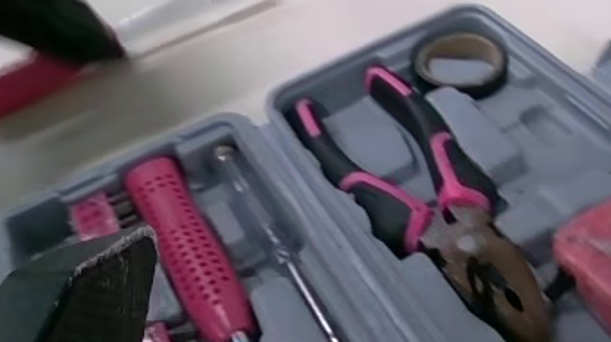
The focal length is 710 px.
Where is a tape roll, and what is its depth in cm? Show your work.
Pixel: (464, 45)
Endpoints: (413, 55), (508, 71)
Size in pixels = √((508 − 413)² + (71 − 55)²) = 96 px
True size ≈ 4.4 cm
Distance = focal length × true size / size in pixels = 710 × 4.4 / 96 = 32.5 cm
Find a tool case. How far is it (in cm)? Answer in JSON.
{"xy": [563, 137], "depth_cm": 28.9}
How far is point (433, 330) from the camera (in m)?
0.23
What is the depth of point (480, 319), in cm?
23.5
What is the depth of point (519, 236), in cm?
25.5
